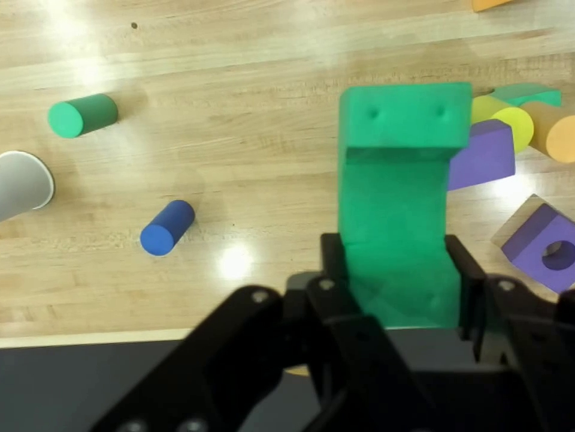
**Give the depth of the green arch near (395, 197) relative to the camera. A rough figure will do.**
Close to 15 centimetres.

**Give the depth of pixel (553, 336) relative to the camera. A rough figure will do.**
Close to 9 centimetres.

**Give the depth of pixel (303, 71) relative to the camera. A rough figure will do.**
Close to 48 centimetres.

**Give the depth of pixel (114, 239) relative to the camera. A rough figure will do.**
Close to 59 centimetres.

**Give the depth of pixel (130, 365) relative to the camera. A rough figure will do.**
Close to 200 centimetres.

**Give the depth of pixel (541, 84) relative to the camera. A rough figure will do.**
Close to 46 centimetres.

